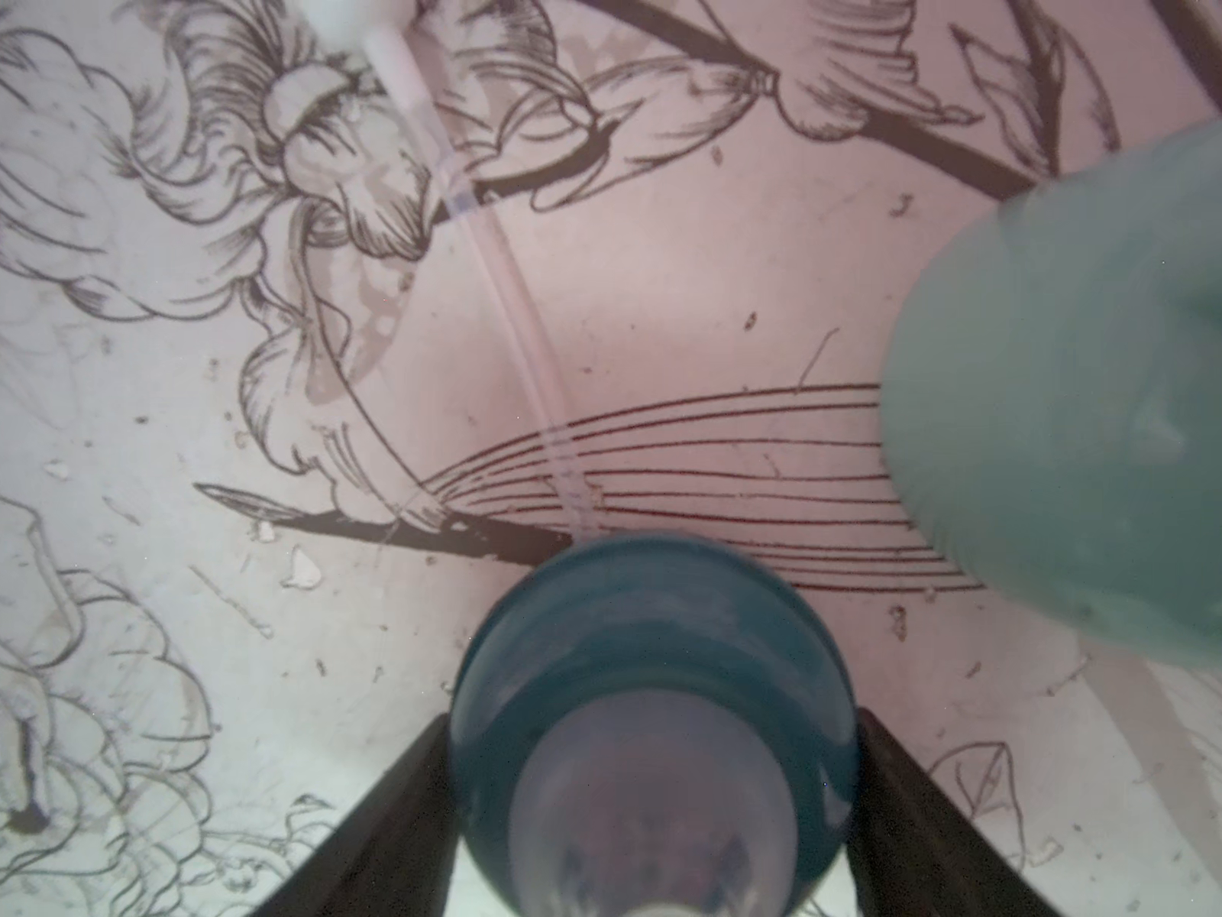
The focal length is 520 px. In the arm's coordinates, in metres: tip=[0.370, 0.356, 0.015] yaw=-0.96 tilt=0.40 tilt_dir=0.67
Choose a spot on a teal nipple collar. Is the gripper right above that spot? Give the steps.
Teal nipple collar: pixel (646, 634)
Going straight down, the gripper lands at: (654, 732)
Gap right in the picture ≈ -0.001 m
Gap up in the picture ≈ 0.029 m
Picture right, in the arm's axes = (cos(yaw), sin(yaw)) = (cos(-0.96), sin(-0.96)) = (0.574, -0.819)
Picture up, in the arm's axes = (-sin(yaw), cos(yaw)) = (0.819, 0.574)
Move = gap right · picture right + gap up · picture up = -0.001 · (0.574, -0.819) + 0.029 · (0.819, 0.574) = (0.023, 0.017) m
New position = tip + move = (0.370, 0.356) + (0.023, 0.017) = (0.393, 0.373) m
Length of the move = √(0.023² + 0.017²) = 0.029 m
Lined up (within 0.02 m)? 0.029 ≥ 0.02, so no
